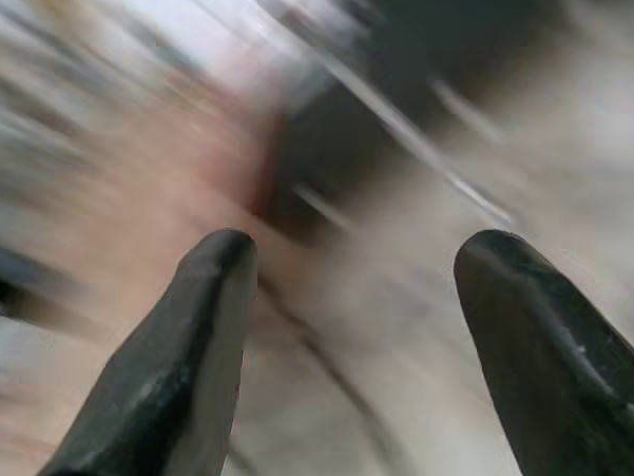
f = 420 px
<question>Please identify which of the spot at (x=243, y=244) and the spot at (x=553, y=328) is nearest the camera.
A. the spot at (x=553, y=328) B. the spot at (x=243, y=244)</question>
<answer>A</answer>
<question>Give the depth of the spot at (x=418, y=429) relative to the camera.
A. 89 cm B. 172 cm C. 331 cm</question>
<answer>A</answer>
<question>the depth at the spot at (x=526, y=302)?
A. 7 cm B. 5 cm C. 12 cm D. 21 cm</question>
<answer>A</answer>
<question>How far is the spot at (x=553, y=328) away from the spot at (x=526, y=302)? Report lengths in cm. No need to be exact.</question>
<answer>1 cm.</answer>
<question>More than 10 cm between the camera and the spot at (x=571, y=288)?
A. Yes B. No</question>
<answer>B</answer>
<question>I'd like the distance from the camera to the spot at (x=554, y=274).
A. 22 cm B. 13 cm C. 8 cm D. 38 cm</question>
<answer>C</answer>
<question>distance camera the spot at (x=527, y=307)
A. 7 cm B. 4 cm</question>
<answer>A</answer>
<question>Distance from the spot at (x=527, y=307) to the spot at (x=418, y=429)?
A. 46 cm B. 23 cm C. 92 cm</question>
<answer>C</answer>
